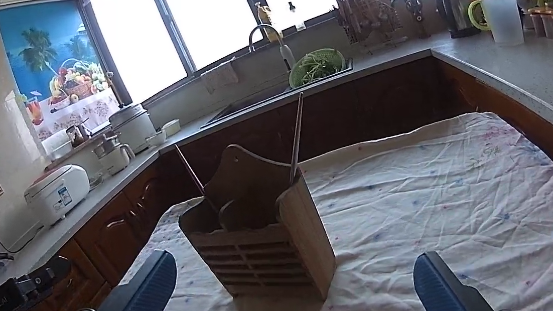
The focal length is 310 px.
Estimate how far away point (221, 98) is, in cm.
194.9
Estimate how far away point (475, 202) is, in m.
0.354
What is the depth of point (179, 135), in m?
1.681
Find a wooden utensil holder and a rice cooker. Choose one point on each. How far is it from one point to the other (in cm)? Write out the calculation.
Wooden utensil holder: pixel (265, 244), depth ≈ 31.3 cm
Rice cooker: pixel (55, 194), depth ≈ 110.3 cm
Difference in the image plane ≈ 105.2 cm
Depth difference = 110.3 - 31.3 = 79.0 cm
Straight-line distance = √(difference in the image plane² + depth difference²) = √(105.2² + 79.0²) = 131.6 cm
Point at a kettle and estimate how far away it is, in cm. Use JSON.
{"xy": [451, 1], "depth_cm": 104.1}
